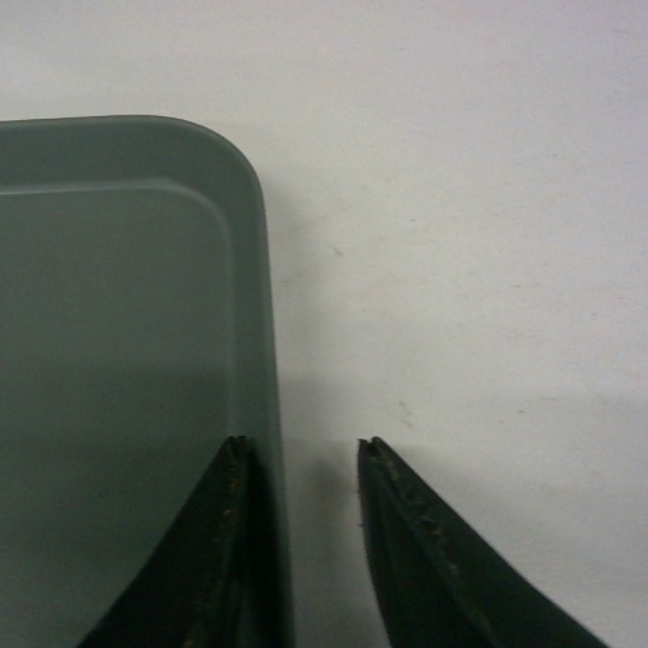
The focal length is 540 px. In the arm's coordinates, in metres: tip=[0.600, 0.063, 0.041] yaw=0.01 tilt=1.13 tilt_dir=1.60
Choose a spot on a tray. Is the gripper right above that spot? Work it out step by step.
Tray: at (42, 343)
Going straight down, the gripper lands at: (298, 466)
Offset right in the picture ~ -0.056 m
Offset up in the picture ~ 0.027 m
Picture right, in the arm's axes = (cos(yaw), sin(yaw)) = (cos(0.01), sin(0.01)) = (1.000, 0.010)
Picture up, in the arm's axes = (-sin(yaw), cos(yaw)) = (-0.010, 1.000)
Move = offset right * picture right + offset up * picture up = -0.056 * (1.000, 0.010) + 0.027 * (-0.010, 1.000) = (-0.056, 0.026) m
Goal = tip + move = (0.600, 0.063) + (-0.056, 0.026) = (0.544, 0.089) m
Length of the move = sqrt((-0.056)**2 + 0.026**2) = 0.062 m
Lined up (within 0.02 m)? 0.062 >= 0.02, so no
